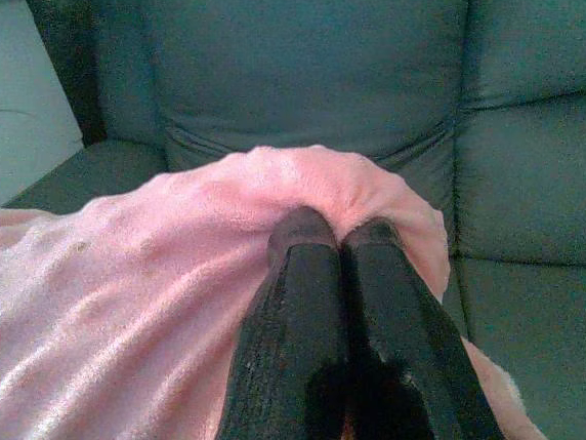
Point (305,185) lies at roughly 0.108 m from the camera.
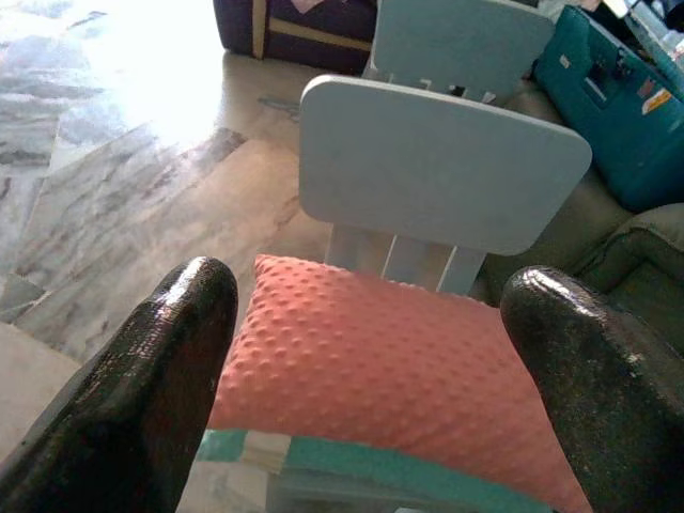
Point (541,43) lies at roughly 0.896 m from the camera.
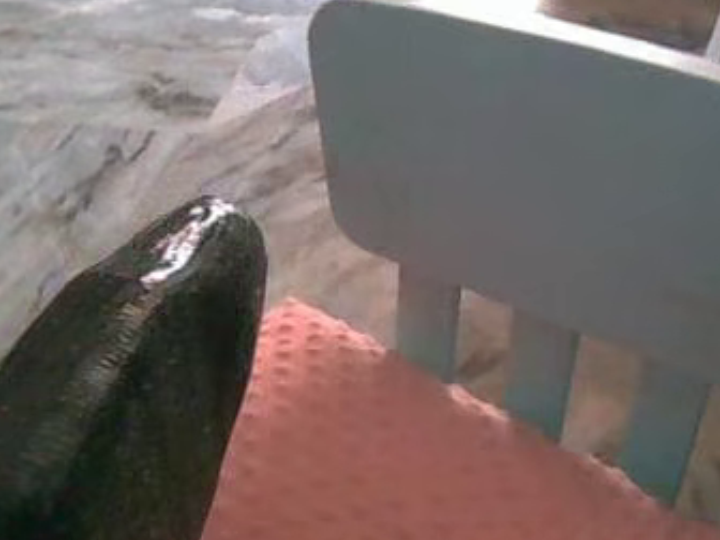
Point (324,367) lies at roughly 0.578 m from the camera.
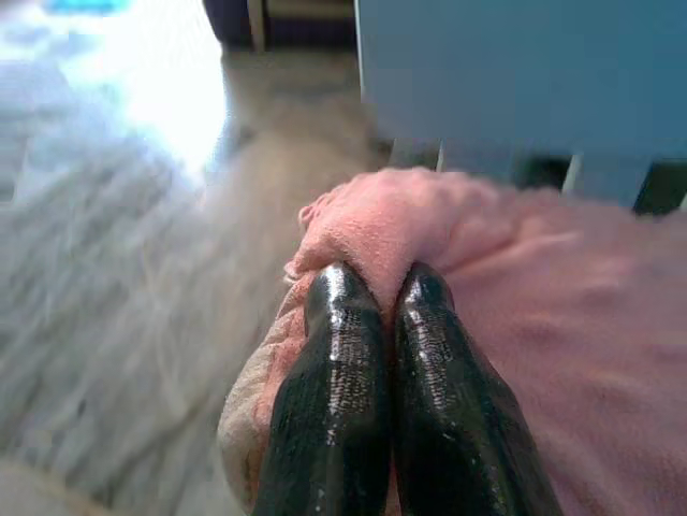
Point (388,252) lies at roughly 0.092 m from the camera.
